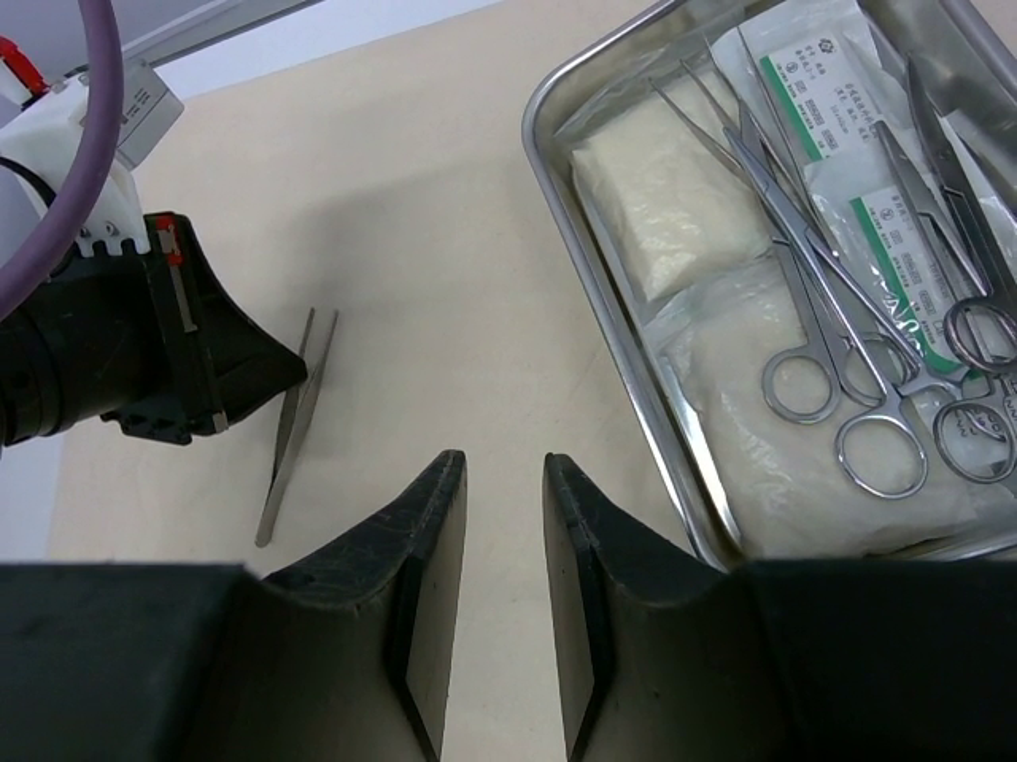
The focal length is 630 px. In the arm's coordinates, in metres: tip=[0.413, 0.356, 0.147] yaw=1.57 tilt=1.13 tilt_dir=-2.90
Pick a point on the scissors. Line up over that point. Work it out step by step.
Scissors: at (993, 281)
Going straight down, the gripper lands at: (642, 479)
Gap right in the image ≈ 0.130 m
Gap up in the image ≈ 0.066 m
Image right, in the arm's axes = (cos(yaw), sin(yaw)) = (cos(1.57), sin(1.57)) = (0.001, 1.000)
Image up, in the arm's axes = (-sin(yaw), cos(yaw)) = (-1.000, 0.001)
Move = gap right × image right + gap up × image up = 0.130 × (0.001, 1.000) + 0.066 × (-1.000, 0.001) = (-0.066, 0.130) m
New position = tip + move = (0.413, 0.356) + (-0.066, 0.130) = (0.347, 0.486) m
Length of the move = √((-0.066)² + 0.130²) = 0.146 m
Lined up already (within 0.02 m)? 0.146 ≥ 0.02, so no
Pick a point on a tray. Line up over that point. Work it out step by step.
Tray: at (976, 70)
Going straight down, the gripper lands at: (642, 479)
Gap right in the image ≈ 0.131 m
Gap up in the image ≈ 0.138 m
Image right, in the arm's axes = (cos(yaw), sin(yaw)) = (cos(1.57), sin(1.57)) = (0.001, 1.000)
Image up, in the arm's axes = (-sin(yaw), cos(yaw)) = (-1.000, 0.001)
Move = gap right × image right + gap up × image up = 0.131 × (0.001, 1.000) + 0.138 × (-1.000, 0.001) = (-0.138, 0.131) m
New position = tip + move = (0.413, 0.356) + (-0.138, 0.131) = (0.275, 0.487) m
Length of the move = √((-0.138)² + 0.131²) = 0.190 m
Lined up already (within 0.02 m)? 0.190 ≥ 0.02, so no
